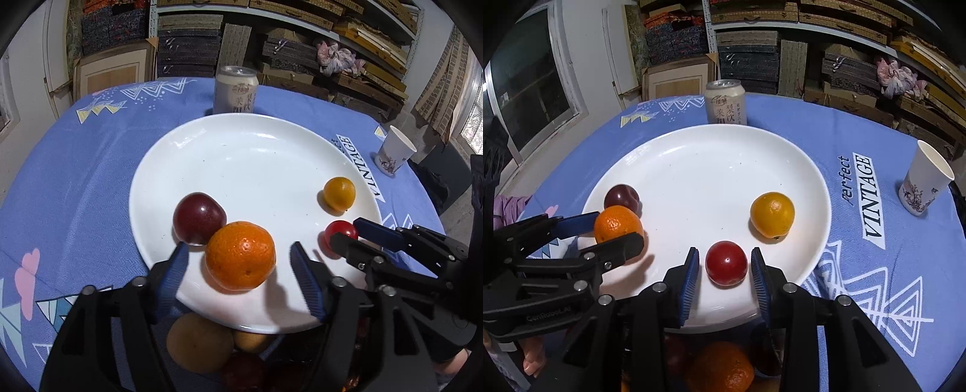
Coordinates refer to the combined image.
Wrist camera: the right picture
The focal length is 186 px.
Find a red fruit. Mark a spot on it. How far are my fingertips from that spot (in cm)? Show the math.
Where the fingertips would meet: at (727, 257), depth ≈ 12.9 cm
Red fruit: at (726, 267), depth ≈ 11.5 cm
Ahead = object depth - fingertip depth = 11.5 - 12.9 = -1.4 cm
Right of the fingertips ≈ -0.1 cm
Down from the fingertips ≈ 0.3 cm
Distance = √(ahead² + right² + down²) = √((-1.4)² + (-0.1)² + 0.3²) = 1.4 cm
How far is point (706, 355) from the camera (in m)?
0.08
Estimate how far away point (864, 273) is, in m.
0.13
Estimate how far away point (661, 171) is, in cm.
23.5
